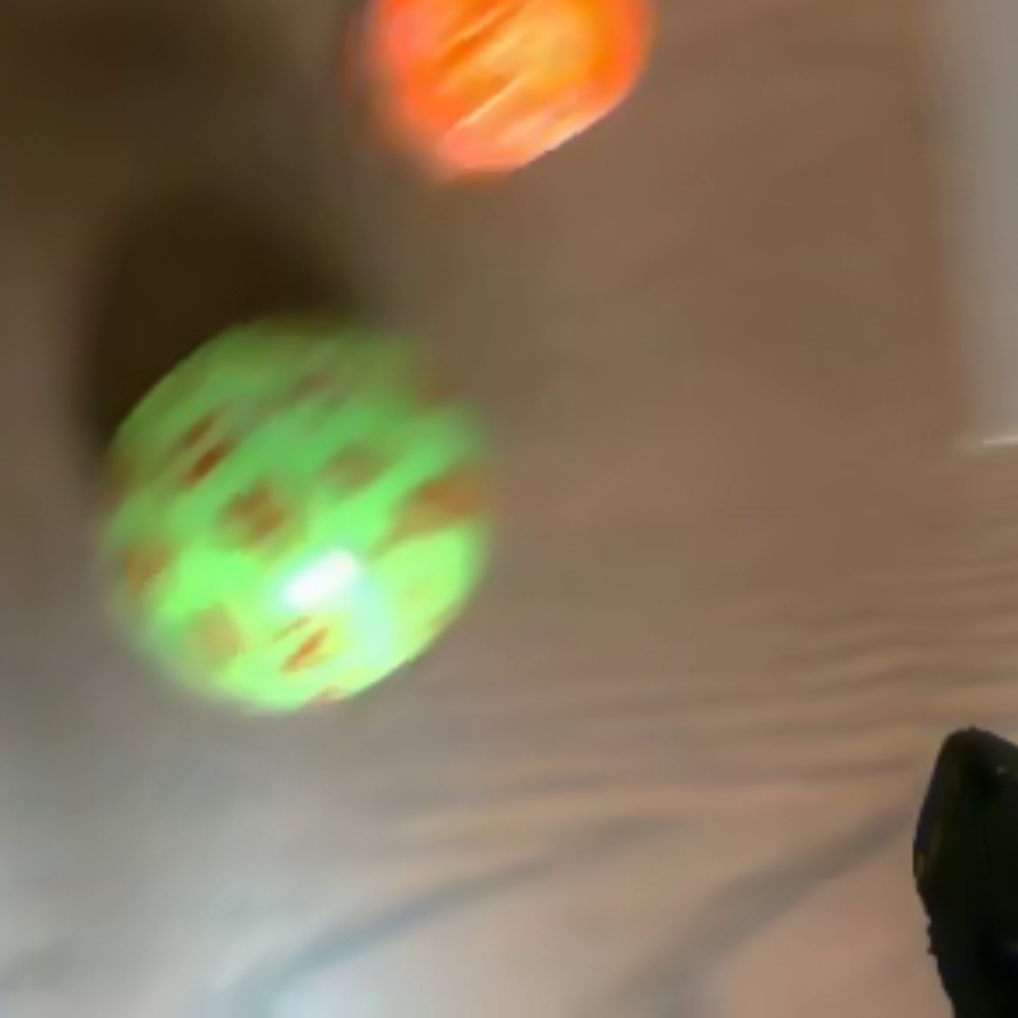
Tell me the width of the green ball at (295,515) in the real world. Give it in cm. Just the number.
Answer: 6.4
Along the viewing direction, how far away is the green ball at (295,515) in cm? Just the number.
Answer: 16.8
